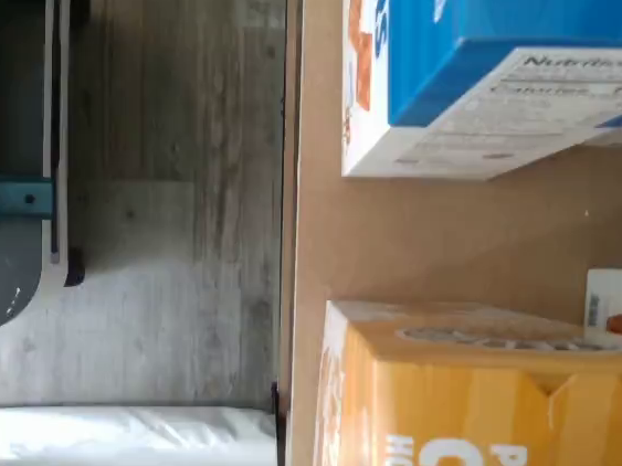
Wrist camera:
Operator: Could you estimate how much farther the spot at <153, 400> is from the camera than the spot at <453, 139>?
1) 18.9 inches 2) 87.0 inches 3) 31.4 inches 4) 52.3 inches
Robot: 3)
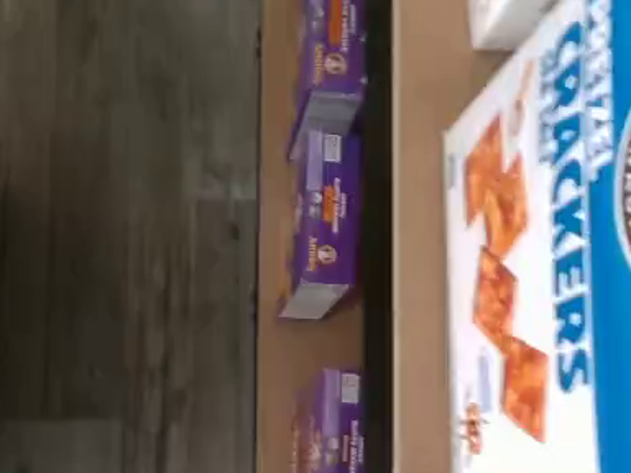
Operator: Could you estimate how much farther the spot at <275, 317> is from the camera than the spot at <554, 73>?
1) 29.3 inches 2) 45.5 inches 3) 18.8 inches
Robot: 1)
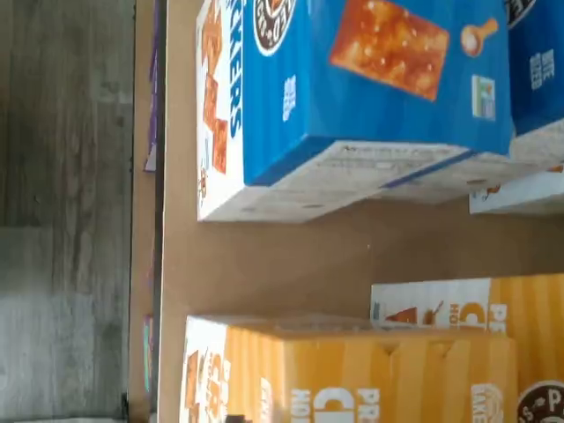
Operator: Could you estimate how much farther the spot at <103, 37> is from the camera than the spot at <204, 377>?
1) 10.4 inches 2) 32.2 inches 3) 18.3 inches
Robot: 2)
